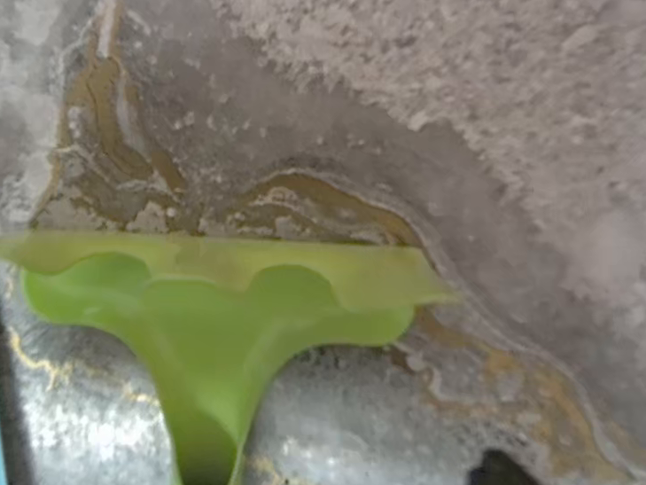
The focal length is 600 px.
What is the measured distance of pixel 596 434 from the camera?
13.0 cm

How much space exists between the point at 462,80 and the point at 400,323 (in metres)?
0.043

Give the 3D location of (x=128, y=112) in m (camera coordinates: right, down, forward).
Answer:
(-0.038, -0.024, 0.108)

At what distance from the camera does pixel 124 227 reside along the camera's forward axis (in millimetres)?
114

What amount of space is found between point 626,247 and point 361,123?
0.170 ft

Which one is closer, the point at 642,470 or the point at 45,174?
the point at 45,174

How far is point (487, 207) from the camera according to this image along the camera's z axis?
0.385 ft

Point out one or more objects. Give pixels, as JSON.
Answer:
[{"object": "lime-green wooden-handled hand rake", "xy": [204, 344]}]

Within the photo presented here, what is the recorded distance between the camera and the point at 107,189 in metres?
0.112

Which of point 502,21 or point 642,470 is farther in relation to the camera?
point 642,470

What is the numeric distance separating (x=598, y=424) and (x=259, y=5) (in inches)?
3.82

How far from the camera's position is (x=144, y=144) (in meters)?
0.110

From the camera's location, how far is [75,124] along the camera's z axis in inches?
4.25

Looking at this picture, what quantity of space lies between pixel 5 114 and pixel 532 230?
0.103 meters

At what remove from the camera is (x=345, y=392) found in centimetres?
12.5

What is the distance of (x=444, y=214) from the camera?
0.384 ft

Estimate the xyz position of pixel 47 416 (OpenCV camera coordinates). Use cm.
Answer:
(-5.9, 3.4, 12.3)
